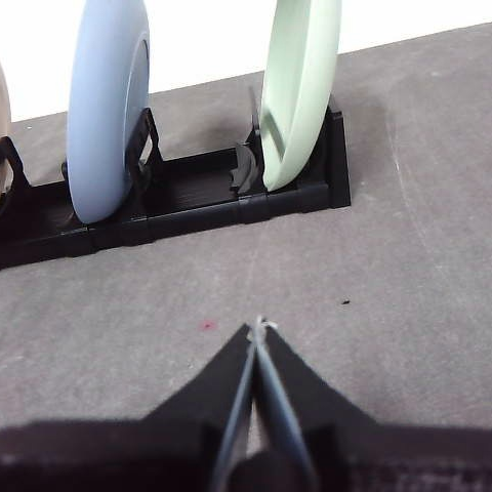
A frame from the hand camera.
Relative to my fingers, the plate @ [108, 101] is on my left.
Along the tool axis, the plate @ [108, 101] sits beyond the tool tip by 19.6 centimetres.
